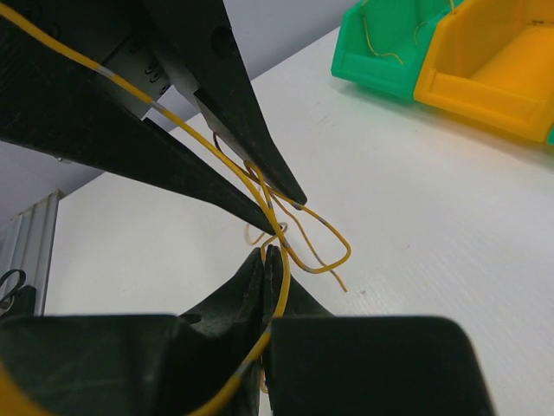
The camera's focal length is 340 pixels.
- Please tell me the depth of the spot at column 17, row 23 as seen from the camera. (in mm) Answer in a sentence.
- The spot at column 17, row 23 has a depth from the camera of 62 millimetres.
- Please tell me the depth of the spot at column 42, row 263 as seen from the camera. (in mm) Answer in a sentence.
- The spot at column 42, row 263 has a depth from the camera of 429 millimetres.
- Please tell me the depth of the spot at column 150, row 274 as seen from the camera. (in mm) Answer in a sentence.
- The spot at column 150, row 274 has a depth from the camera of 360 millimetres.
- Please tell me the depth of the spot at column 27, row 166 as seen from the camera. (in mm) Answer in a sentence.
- The spot at column 27, row 166 has a depth from the camera of 498 millimetres.
